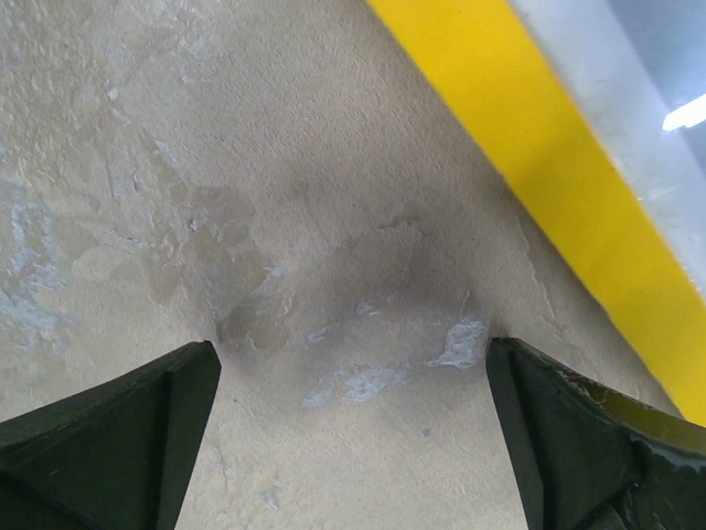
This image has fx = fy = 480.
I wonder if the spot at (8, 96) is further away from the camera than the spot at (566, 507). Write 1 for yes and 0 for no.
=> 1
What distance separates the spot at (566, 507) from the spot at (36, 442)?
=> 0.097 metres
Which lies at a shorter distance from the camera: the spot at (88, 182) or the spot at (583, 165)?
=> The spot at (583, 165)
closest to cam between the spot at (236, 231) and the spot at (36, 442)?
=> The spot at (36, 442)
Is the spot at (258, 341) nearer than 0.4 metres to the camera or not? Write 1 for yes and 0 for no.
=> 1
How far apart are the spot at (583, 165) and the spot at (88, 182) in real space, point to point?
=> 0.133 metres
